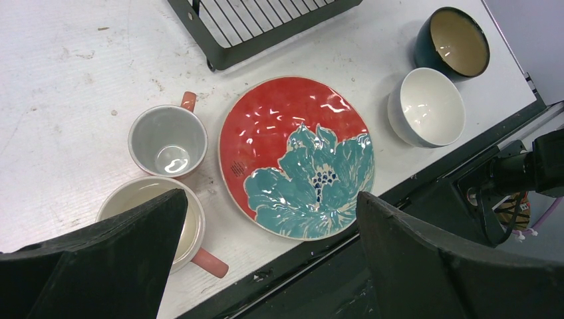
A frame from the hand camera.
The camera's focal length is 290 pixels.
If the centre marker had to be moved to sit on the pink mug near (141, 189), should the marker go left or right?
left
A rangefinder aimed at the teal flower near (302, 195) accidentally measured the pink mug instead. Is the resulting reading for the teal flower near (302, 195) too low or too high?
too low
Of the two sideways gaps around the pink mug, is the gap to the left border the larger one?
no
